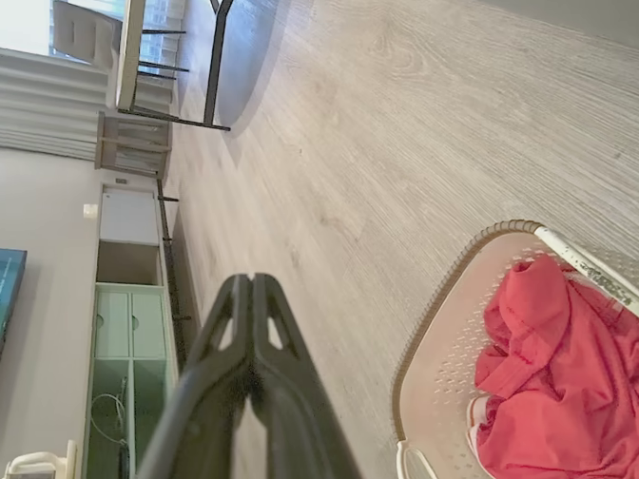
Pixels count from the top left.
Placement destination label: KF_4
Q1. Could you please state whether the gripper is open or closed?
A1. The gripper is closed, with its fingertips together.

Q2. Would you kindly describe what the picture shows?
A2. The picture shows a sideways view of a room with a light wood-look floor, a dark gripper in the foreground, a pale basket holding red fabric, and a low cabinet, a table and curtains in the background.

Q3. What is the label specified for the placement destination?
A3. KF_4

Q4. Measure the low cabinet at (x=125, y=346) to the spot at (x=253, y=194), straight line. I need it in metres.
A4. 0.87 metres

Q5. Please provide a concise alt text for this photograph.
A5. A robot gripper is held above a wooden floor beside a laundry basket containing red fabric.

